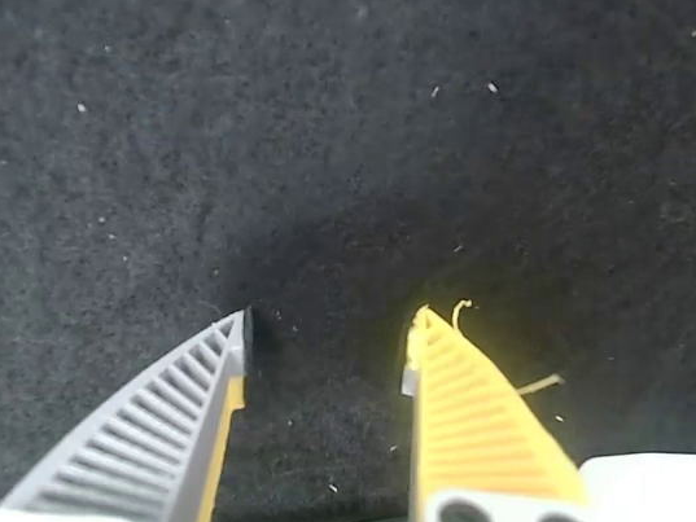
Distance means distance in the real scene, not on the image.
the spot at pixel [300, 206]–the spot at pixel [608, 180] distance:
2.4 in.
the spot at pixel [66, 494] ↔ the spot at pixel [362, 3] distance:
3.5 in.
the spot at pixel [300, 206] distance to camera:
4.4 in.
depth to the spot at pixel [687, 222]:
4.8 in.
